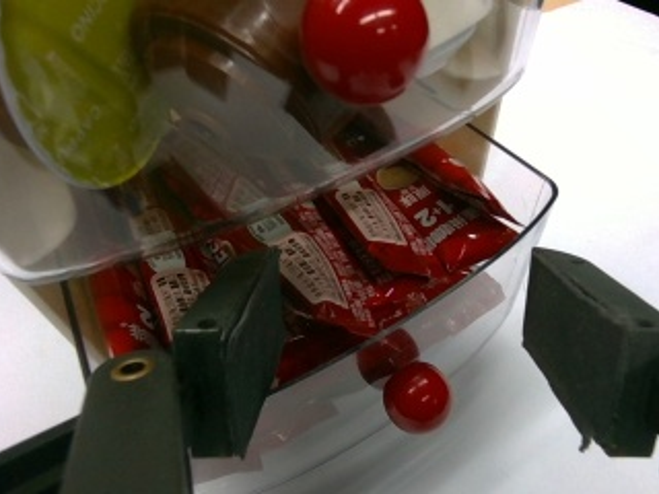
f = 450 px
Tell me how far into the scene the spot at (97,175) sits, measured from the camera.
Its depth is about 8.0 centimetres.
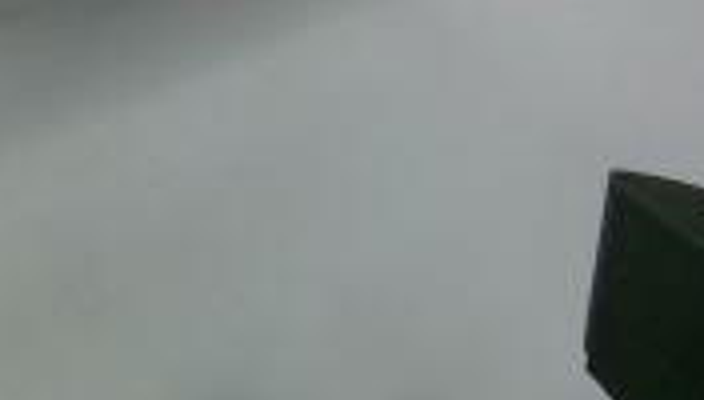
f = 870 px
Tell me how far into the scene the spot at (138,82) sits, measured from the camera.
Its depth is about 19.0 centimetres.
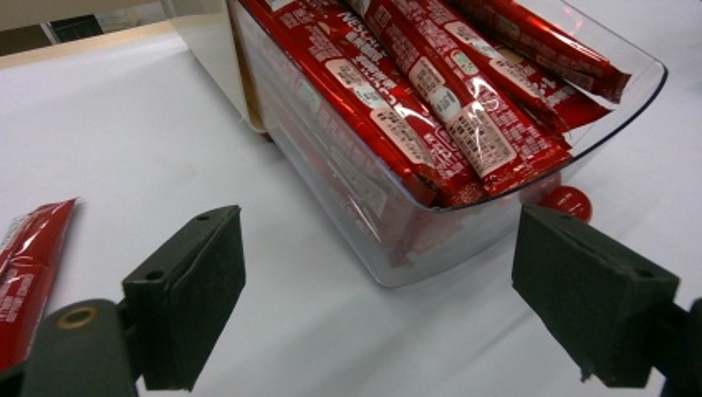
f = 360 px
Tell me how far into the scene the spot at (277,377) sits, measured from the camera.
Its depth is about 11.7 centimetres.
